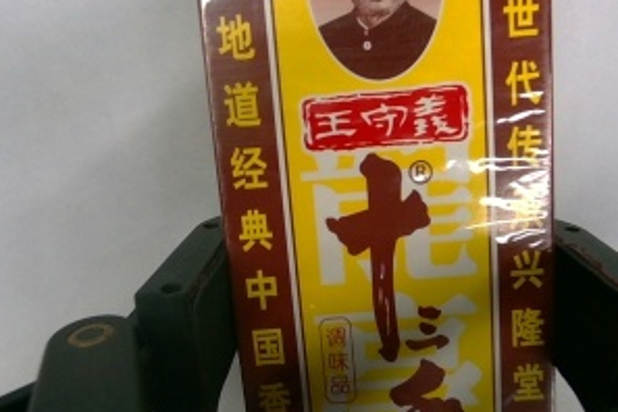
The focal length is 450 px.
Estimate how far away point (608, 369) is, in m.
0.067
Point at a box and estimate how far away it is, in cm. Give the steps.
Pixel: (377, 67)
Edge pixels: (225, 219), (550, 216)
Span in the image = sqrt((550 - 225)^2 + (219 - 216)^2) = 325 px
Physical span ≈ 5.2 cm
Distance from the camera = focal length * physical span / span in the image = 450 * 5.2 / 325 = 7.2 cm
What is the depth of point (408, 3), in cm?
6.7
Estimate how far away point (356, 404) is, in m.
0.079
